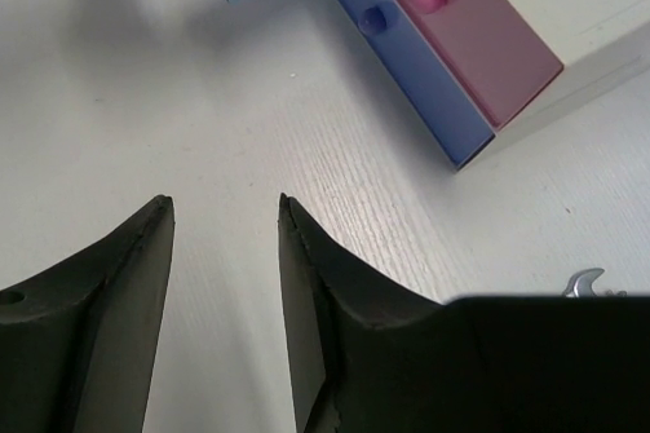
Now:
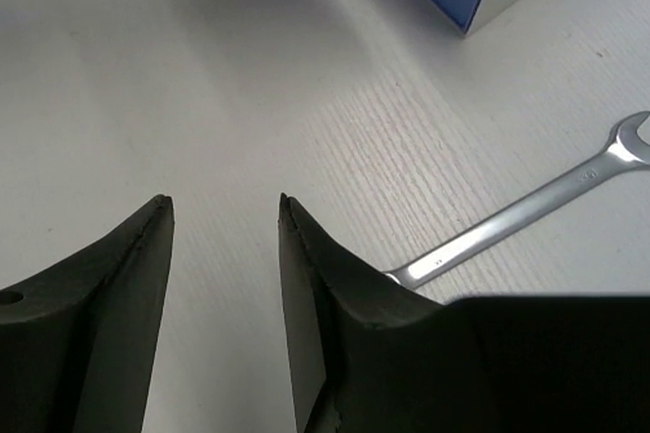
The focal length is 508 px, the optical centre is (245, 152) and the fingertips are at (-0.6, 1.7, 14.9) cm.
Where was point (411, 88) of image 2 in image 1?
[404, 210]
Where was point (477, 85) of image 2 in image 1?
[462, 218]
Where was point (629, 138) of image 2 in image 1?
[584, 291]
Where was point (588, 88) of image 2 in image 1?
[555, 238]
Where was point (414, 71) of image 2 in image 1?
[408, 195]
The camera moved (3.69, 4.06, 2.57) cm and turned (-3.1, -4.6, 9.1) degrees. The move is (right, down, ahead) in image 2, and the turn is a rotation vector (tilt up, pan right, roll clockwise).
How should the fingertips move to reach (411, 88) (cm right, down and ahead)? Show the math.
Match in image 1: (404, 210)
Lens distortion: small
Corrected for the turn = (404, 210) rotated by (3.1, 4.6, -9.1) degrees = (455, 154)
Shift in y = 154 − 88 = 66 px
Pixels from centre = 154 − 152 = 2 px
Depth = (focal length × move down − pixels from centre × move ahead) / shift = (508 × 4.06 − 2 × 2.57) / 66 = (2062.48 − 5.14) / 66 = 2057.34 / 66 = 31.2 cm
Right of the camera = (x − centre x) × depth / focal length = (411 − 245) × 31.2 / 508 = 10.2 cm
Down from the camera = (y − centre y) × depth / focal length = (88 − 152) × 31.2 / 508 = -3.9 cm
Offset = (right, down, depth) − fingertips = (10.2, -3.9, 31.2) − (-0.6, 1.7, 14.9) = (10.8, -5.6, 16.3) cm
Is that point where the fingertips would close? no
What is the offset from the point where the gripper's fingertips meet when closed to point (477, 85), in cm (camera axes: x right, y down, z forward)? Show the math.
Match in image 1: (462, 218)
Lens distortion: small
Corrected for the turn = (462, 218) rotated by (3.1, 4.6, -9.1) degrees = (517, 153)
Shift in y = 153 − 85 = 68 px
Pixels from centre = 153 − 152 = 1 px
Depth = (focal length × move down − pixels from centre × move ahead) / shift = (508 × 4.06 − 1 × 2.57) / 68 = (2062.48 − 2.57) / 68 = 2059.91 / 68 = 30.3 cm
Right of the camera = (x − centre x) × depth / focal length = (477 − 245) × 30.3 / 508 = 13.8 cm
Down from the camera = (y − centre y) × depth / focal length = (85 − 152) × 30.3 / 508 = -4.0 cm
Offset = (right, down, depth) − fingertips = (13.8, -4.0, 30.3) − (-0.6, 1.7, 14.9) = (14.4, -5.7, 15.4) cm
Is that point where the fingertips would close? no
